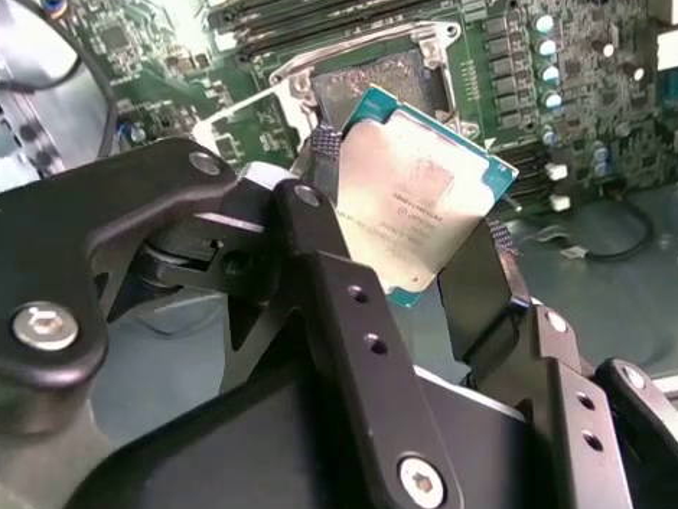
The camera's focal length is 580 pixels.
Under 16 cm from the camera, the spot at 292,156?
No
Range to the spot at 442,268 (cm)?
16 cm
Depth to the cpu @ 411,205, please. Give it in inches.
6 in
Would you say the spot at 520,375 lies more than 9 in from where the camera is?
No
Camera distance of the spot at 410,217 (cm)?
15 cm
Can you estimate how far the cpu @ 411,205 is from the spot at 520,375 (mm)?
55 mm
